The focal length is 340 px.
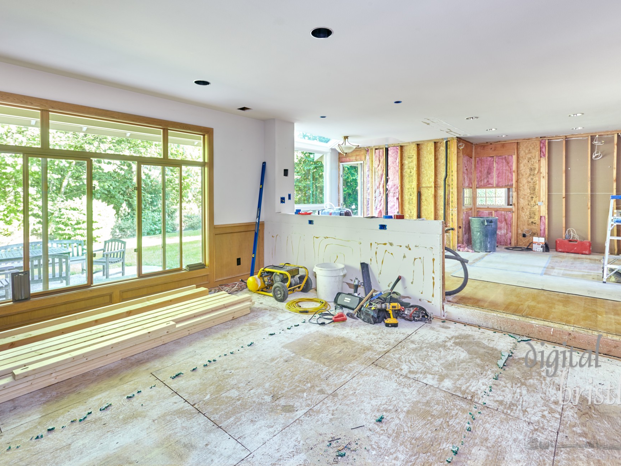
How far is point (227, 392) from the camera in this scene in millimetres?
2728

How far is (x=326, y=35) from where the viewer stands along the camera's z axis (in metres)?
2.97

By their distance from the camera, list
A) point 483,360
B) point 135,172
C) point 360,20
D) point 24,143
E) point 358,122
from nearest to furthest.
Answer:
point 360,20 < point 483,360 < point 24,143 < point 135,172 < point 358,122

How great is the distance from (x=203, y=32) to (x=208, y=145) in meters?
2.70

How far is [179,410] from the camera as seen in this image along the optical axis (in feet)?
8.21

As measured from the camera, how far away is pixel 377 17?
268 cm

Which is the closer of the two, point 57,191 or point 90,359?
point 90,359

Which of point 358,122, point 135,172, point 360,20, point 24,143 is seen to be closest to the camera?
point 360,20

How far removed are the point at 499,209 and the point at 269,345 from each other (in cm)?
776

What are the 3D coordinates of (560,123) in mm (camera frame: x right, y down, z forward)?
(4832, -2113, 6704)

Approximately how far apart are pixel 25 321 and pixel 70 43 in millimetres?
3032

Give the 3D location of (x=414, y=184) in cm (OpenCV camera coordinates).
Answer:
(277, -130, 922)

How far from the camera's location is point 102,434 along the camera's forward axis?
88.3 inches

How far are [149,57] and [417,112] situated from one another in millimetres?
4160

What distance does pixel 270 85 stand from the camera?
4.36m

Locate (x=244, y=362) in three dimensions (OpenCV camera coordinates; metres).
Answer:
(-0.62, 1.22, 3.24)

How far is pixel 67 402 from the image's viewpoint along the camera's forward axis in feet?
8.60

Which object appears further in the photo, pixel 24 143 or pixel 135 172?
pixel 135 172

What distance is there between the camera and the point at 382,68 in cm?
377

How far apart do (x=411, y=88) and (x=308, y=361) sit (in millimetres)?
3577

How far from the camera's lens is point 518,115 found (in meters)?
5.99

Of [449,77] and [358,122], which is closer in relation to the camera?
[449,77]

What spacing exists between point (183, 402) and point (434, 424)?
1810 millimetres
